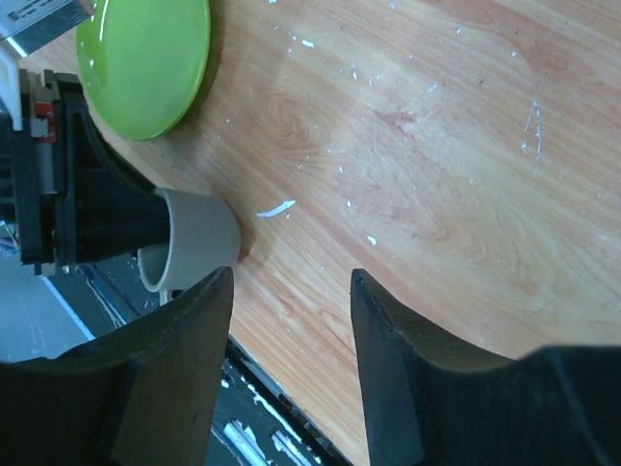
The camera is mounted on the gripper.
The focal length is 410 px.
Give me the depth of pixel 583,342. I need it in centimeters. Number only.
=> 19.5
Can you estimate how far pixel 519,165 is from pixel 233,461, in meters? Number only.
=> 0.313
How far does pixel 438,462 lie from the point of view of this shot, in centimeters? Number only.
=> 6.3
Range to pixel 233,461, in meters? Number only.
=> 0.339
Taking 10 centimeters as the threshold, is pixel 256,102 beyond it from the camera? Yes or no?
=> Yes.
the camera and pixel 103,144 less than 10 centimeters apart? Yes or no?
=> No.
